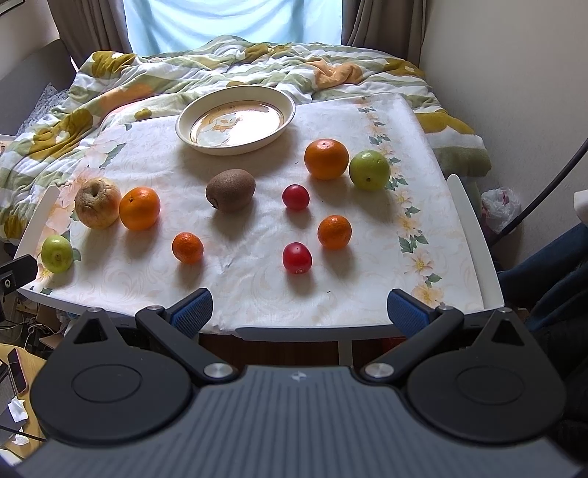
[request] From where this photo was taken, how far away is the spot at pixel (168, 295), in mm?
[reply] ~264 mm
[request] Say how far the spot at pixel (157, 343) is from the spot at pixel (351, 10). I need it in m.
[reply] ~1.60 m
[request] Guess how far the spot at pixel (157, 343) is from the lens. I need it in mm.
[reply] ~67 mm
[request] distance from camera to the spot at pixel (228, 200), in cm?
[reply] ~30 cm
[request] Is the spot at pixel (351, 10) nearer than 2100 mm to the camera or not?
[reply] yes
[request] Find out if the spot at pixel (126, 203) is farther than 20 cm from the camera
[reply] yes
